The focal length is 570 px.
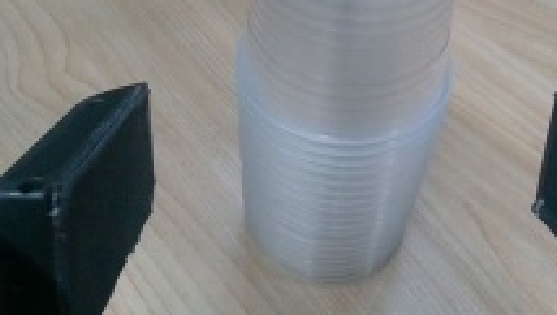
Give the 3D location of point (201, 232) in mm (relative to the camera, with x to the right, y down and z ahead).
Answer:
(-33, 32, 248)

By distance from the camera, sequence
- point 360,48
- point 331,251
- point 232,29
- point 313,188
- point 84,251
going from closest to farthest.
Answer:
point 84,251, point 360,48, point 313,188, point 331,251, point 232,29

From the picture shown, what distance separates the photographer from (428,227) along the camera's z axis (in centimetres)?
25.1

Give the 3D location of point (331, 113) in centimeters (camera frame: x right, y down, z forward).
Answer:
(1.5, -1.3, 15.9)

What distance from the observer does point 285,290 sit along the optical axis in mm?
233

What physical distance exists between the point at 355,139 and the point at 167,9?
0.218m

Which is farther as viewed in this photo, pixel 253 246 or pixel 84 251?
pixel 253 246

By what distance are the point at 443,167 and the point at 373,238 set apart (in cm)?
7.9

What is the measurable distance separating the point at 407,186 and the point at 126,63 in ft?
0.610

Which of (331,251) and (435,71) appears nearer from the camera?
(435,71)

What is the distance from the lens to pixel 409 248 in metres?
0.245

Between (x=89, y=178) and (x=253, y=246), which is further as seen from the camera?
(x=253, y=246)

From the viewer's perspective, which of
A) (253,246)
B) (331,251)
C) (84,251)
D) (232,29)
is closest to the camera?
(84,251)

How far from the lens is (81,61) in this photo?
1.027 ft

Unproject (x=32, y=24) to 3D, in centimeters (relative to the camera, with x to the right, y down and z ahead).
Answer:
(-14.6, -7.9, 33.1)

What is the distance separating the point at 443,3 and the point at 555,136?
6.3 centimetres

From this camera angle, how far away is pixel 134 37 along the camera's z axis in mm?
326

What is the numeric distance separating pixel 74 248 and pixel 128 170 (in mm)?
20

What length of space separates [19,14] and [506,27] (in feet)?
0.974

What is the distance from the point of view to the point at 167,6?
0.344 m

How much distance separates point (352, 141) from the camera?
0.165 metres

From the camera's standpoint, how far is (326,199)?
0.609ft

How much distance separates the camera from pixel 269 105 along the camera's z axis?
168 mm
